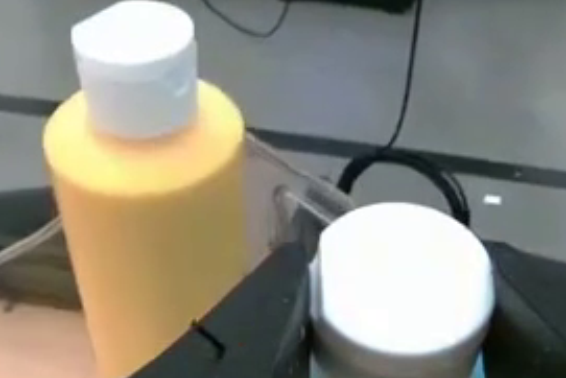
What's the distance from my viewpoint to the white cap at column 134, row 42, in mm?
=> approx. 152 mm
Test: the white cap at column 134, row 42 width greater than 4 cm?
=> nope
